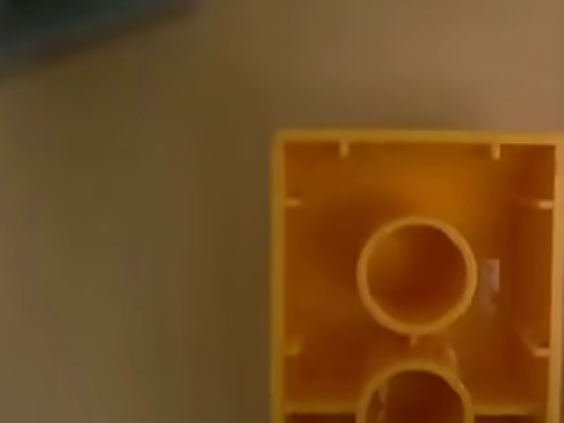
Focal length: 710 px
Find the distance between point (359,166) and the camera. [metres]
=> 0.084 m
What is the Euclidean distance between point (254,120) and point (359,166)? [metres]
=> 0.022 m
Point (254,120) is how far from the camera? [metres]
=> 0.101 m
Straight-line distance, point (40,382) to point (151,193)? [metres]
=> 0.031 m
Find the distance between point (372,187) and the camera. [metres]
=> 0.085 m
Depth estimate for point (40,382), please. [metres]
=> 0.107 m
